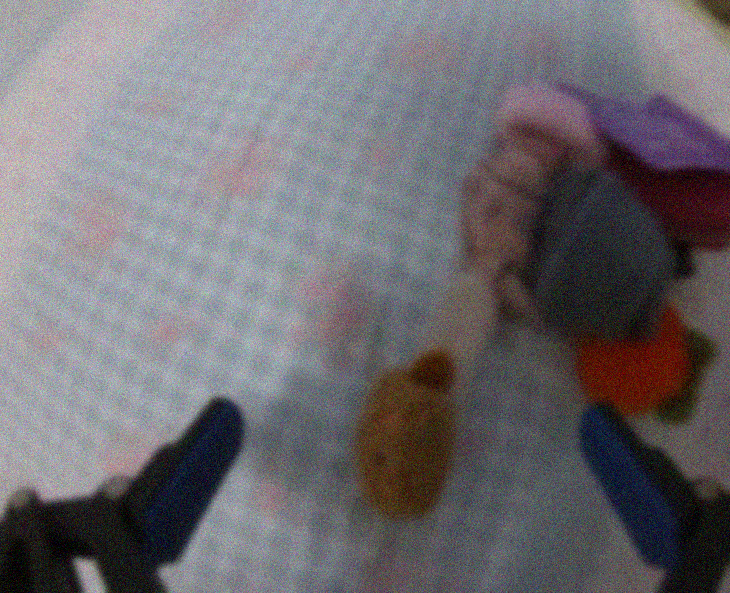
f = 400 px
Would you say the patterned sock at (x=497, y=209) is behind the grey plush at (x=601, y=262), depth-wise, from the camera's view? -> yes
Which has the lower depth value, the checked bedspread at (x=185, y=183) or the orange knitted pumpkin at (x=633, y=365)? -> the orange knitted pumpkin
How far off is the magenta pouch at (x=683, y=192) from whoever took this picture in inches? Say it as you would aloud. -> seven inches
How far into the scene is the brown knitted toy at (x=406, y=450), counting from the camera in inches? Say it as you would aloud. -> six inches
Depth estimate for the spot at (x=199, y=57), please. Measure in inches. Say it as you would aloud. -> nine inches
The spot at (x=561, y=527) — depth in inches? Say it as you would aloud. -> six inches
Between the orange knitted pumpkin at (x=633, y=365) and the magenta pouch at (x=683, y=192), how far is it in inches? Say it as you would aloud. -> four inches
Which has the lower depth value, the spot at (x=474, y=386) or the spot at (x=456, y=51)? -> the spot at (x=474, y=386)
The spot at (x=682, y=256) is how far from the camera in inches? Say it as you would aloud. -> eight inches
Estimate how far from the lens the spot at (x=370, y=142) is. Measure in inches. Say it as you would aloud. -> nine inches
